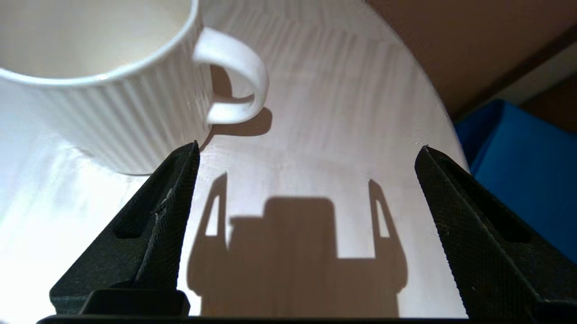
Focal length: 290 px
- Is it the case that the point at x=432, y=159 is closer to the camera than the point at x=545, y=104?
- Yes.
- With the point at x=510, y=304 as zero, what's the depth of the point at x=371, y=271, in cm?
- 11.2 centimetres.
- Need depth of the point at x=519, y=65 from the camera. (Unit: cm)
- 44.9 centimetres.
